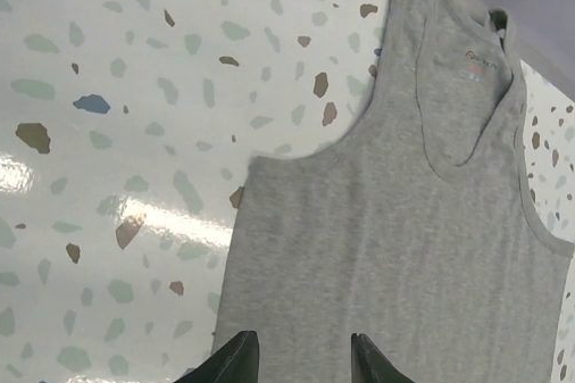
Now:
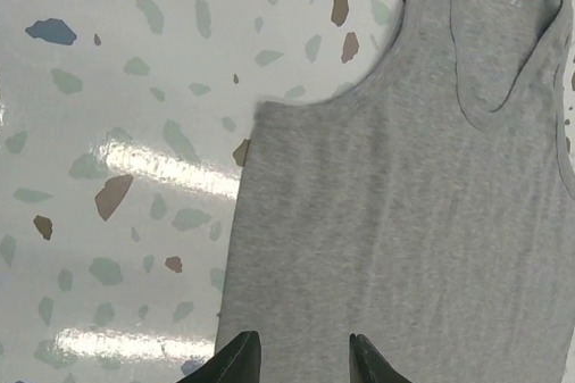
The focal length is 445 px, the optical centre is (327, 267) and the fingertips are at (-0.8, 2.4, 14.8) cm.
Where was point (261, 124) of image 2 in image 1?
[254, 174]
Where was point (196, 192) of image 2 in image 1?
[198, 228]
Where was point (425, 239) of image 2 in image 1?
[400, 275]
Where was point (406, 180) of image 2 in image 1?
[380, 222]
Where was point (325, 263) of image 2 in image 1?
[308, 292]
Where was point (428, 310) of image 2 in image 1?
[405, 340]
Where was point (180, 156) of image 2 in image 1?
[185, 198]
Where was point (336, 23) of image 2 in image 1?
[318, 95]
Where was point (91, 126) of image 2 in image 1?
[116, 174]
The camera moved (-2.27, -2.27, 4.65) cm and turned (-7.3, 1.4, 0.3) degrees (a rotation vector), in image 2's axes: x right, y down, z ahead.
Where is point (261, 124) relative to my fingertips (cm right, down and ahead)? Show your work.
Match in image 1: (254, 174)
Lens distortion: small
Corrected for the turn = (254, 174) rotated by (7.3, -1.4, -0.3) degrees = (239, 113)
Parallax in x = 239 − 261 = -22 px
Pixels from centre = 239 − 327 = -88 px
Depth = (focal length × move right − pixels from centre × move ahead) ÷ parallax = (445 × (-2.27) − (-88) × 4.65) ÷ (-22) = (-1010.15 − (-409.2)) ÷ (-22) = -600.95 ÷ (-22) = 27.3 cm
Right of the camera = (x − centre x) × depth ÷ focal length = (261 − 327) × 27.3 ÷ 445 = -4.0 cm
Down from the camera = (y − centre y) × depth ÷ focal length = (124 − 267) × 27.3 ÷ 445 = -8.8 cm
From the fingertips = (right, down, depth) − fingertips = (-4.0, -8.8, 27.3) − (-0.8, 2.4, 14.8) = (-3.2, -11.2, 12.5) cm
Between the fingers? no
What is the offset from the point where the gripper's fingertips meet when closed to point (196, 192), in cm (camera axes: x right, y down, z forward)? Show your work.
Match in image 1: (198, 228)
Lens distortion: small
Corrected for the turn = (198, 228) rotated by (7.3, -1.4, -0.3) degrees = (183, 170)
Parallax in y = 170 − 192 = -22 px
Pixels from centre = 170 − 267 = -97 px
Depth = (focal length × move down − pixels from centre × move ahead) ÷ parallax = (445 × (-2.27) − (-97) × 4.65) ÷ (-22) = (-1010.15 − (-451.05)) ÷ (-22) = -559.1 ÷ (-22) = 25.4 cm
Right of the camera = (x − centre x) × depth ÷ focal length = (196 − 327) × 25.4 ÷ 445 = -7.5 cm
Down from the camera = (y − centre y) × depth ÷ focal length = (192 − 267) × 25.4 ÷ 445 = -4.3 cm
From the fingertips = (right, down, depth) − fingertips = (-7.5, -4.3, 25.4) − (-0.8, 2.4, 14.8) = (-6.7, -6.7, 10.6) cm
Between the fingers? no
